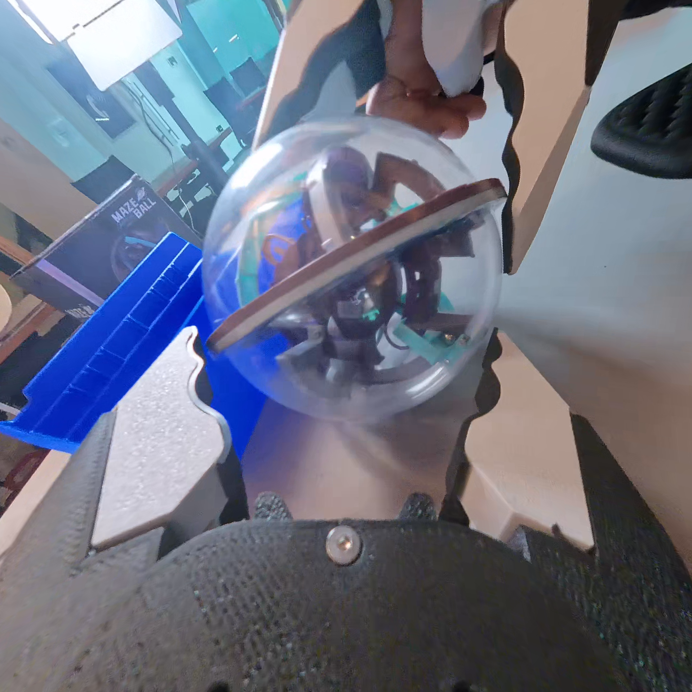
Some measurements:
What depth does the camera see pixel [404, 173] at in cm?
10.6 cm.
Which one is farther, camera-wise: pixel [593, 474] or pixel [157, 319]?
Pixel [157, 319].
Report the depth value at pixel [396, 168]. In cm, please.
10.6 cm.
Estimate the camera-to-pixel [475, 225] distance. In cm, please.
10.2 cm.
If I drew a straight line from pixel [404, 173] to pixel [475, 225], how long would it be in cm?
3.2 cm.
